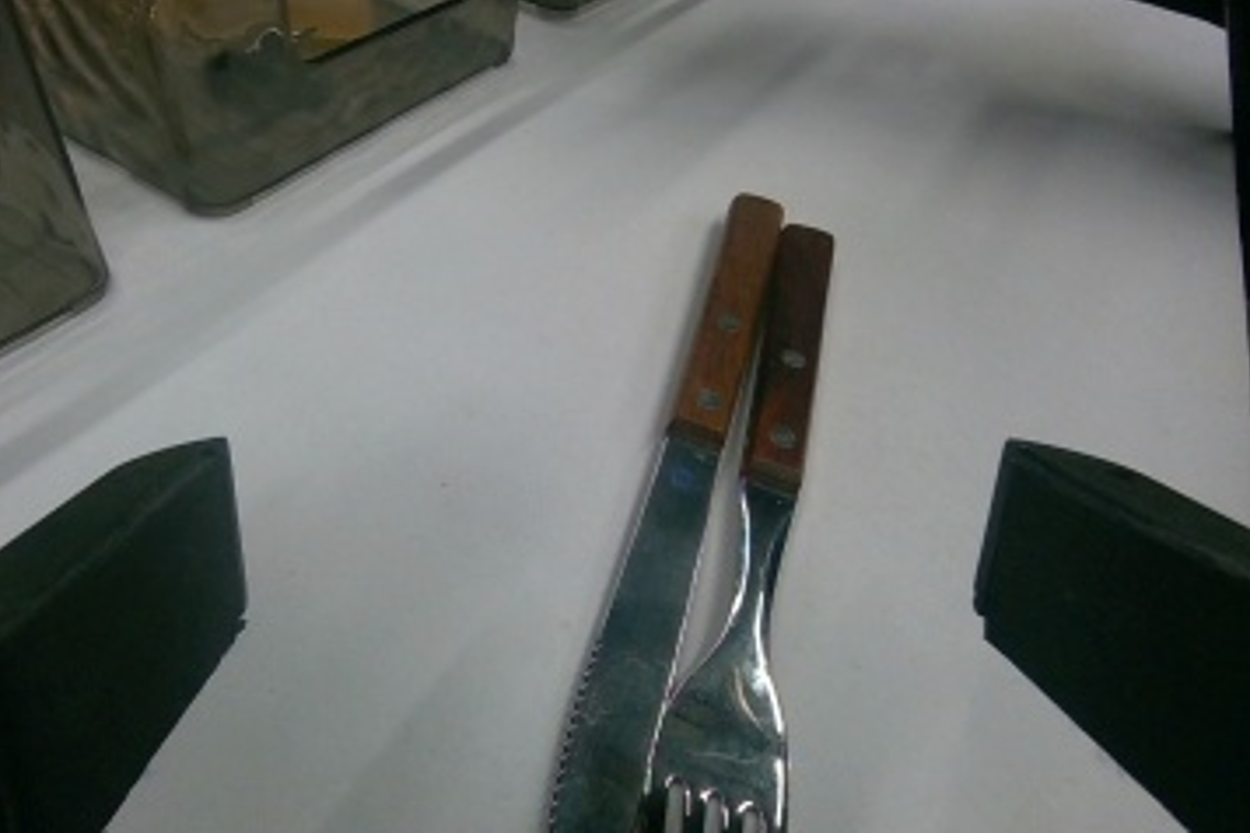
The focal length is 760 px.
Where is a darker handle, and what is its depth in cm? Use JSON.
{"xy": [754, 225], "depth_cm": 22.0}
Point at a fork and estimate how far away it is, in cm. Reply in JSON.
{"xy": [716, 771], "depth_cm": 12.8}
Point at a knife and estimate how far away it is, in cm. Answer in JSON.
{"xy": [635, 649], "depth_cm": 14.0}
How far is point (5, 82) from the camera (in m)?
0.14
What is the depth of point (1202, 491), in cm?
19.1
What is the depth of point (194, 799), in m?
0.12
